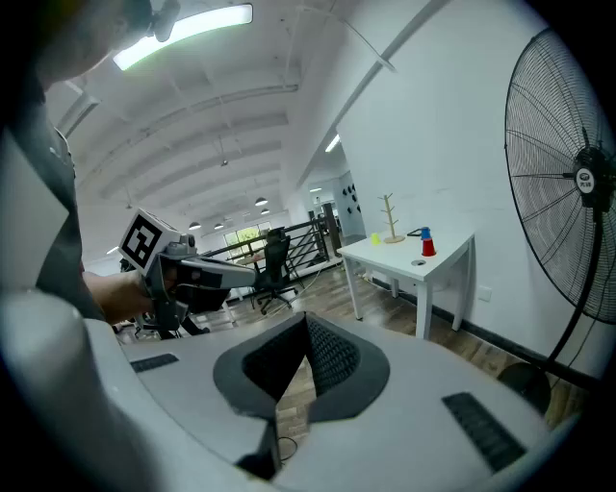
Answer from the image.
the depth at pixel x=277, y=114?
2.66 m

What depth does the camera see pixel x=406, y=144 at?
0.84 m

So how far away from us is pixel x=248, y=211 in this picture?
5.28 m

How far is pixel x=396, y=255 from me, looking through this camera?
0.75 m

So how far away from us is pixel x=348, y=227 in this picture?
5.02 m

